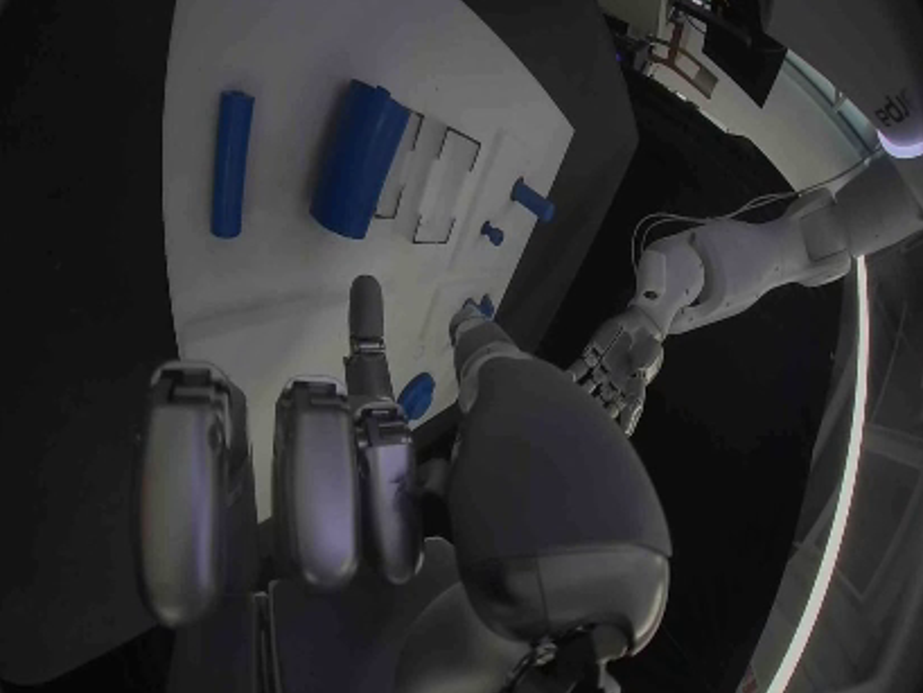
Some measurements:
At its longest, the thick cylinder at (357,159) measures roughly 6.0 centimetres.
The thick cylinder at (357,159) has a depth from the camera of 12.8 centimetres.
